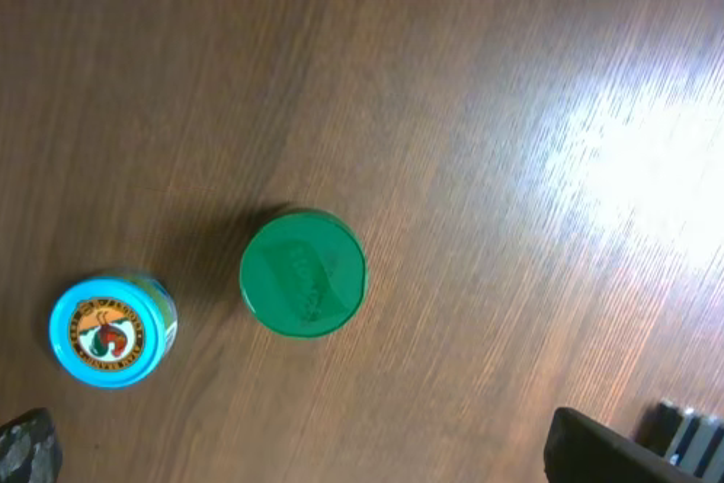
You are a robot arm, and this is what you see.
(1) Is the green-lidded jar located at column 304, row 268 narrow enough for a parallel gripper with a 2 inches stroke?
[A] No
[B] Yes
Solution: [A] No
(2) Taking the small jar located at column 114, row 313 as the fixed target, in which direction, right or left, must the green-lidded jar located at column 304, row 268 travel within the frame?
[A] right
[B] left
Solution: [B] left
